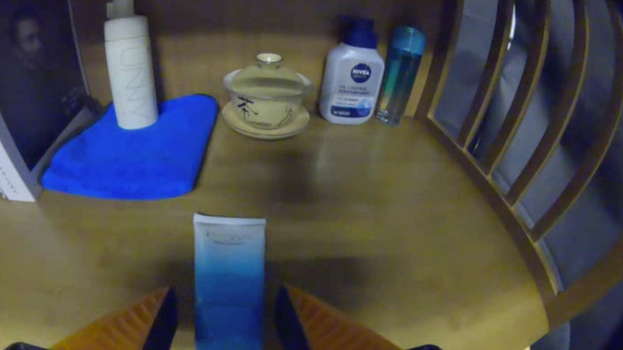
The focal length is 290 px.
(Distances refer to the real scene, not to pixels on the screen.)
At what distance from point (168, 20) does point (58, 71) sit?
12.5 centimetres

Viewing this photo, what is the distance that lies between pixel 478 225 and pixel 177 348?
0.239 m

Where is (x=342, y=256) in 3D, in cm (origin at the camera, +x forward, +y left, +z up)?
(17.7, -2.1, -5.7)

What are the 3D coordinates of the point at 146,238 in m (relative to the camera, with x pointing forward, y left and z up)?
(0.162, 0.103, -0.048)

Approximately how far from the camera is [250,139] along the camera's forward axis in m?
0.268

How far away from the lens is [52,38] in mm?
158

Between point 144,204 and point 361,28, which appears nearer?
point 144,204

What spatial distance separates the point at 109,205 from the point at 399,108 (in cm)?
31.3

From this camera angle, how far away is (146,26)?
202mm

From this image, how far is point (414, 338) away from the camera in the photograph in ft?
0.444

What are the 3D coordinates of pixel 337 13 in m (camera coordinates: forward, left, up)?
(0.264, -0.040, 0.192)

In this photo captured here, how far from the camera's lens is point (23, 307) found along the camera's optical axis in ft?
0.289

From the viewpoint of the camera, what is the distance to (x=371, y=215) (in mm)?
210

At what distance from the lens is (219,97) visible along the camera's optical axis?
30.8 centimetres

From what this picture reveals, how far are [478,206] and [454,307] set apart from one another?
120 mm

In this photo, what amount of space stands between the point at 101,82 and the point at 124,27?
10.8cm

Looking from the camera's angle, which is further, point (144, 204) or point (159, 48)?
point (159, 48)

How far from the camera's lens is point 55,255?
0.414ft

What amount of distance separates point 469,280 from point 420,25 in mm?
304

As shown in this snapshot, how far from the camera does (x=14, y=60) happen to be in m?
0.113

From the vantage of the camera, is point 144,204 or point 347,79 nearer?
point 144,204
